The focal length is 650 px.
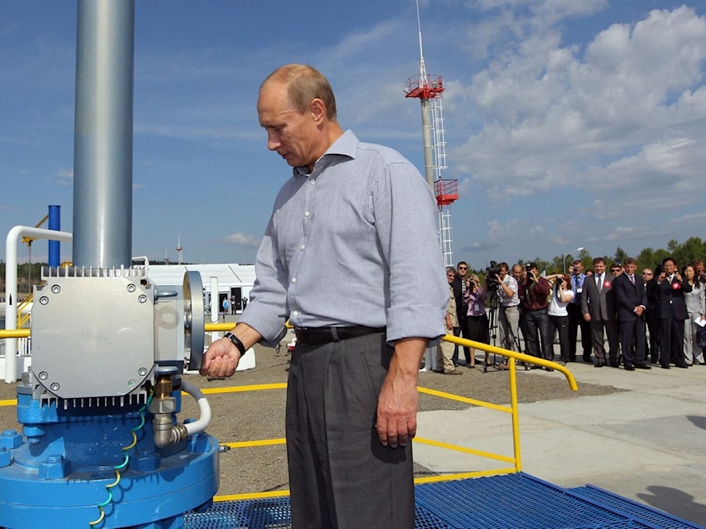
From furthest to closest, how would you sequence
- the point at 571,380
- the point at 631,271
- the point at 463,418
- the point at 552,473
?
the point at 631,271, the point at 463,418, the point at 552,473, the point at 571,380

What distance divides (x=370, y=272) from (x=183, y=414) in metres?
5.56

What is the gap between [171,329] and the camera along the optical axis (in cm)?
176

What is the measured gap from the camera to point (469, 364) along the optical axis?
10.8 metres

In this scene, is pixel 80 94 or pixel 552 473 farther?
pixel 552 473

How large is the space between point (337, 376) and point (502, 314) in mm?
9123

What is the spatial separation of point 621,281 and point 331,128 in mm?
8899

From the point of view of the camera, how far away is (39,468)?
1811 millimetres

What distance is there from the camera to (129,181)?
2.01 meters

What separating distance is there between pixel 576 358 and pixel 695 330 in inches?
76.4

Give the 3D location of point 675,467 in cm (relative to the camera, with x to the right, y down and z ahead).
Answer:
(230, 145, 462)

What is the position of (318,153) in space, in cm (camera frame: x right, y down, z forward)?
(-10, -33, 196)

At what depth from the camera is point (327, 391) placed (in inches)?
71.0

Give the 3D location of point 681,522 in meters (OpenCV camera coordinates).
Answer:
(1.52, 1.19, 2.99)

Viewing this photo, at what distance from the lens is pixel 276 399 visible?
312 inches

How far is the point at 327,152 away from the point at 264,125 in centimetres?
20

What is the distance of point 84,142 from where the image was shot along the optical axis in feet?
6.35

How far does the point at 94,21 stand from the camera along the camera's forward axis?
1975 millimetres

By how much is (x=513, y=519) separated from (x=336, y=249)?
188cm

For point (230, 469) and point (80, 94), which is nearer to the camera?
point (80, 94)

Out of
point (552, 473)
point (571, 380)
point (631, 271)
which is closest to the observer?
point (571, 380)

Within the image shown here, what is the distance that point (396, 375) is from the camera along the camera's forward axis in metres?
1.68

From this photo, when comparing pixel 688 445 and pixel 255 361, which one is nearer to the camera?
pixel 688 445
